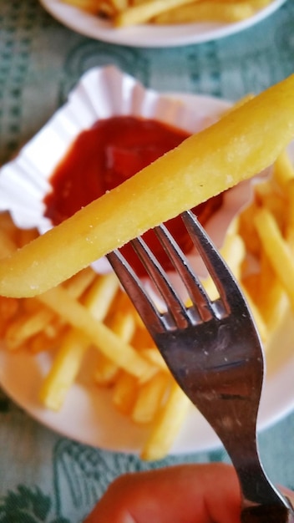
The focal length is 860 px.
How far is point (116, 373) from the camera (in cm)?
31.0
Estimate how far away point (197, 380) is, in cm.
25.3
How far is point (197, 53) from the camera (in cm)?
42.5
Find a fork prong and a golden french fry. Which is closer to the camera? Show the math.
Fork prong: pixel (214, 263), depth ≈ 24.8 cm
Golden french fry: pixel (77, 343), depth ≈ 30.6 cm
Comparison: 24.8 < 30.6
Closer to the camera: fork prong
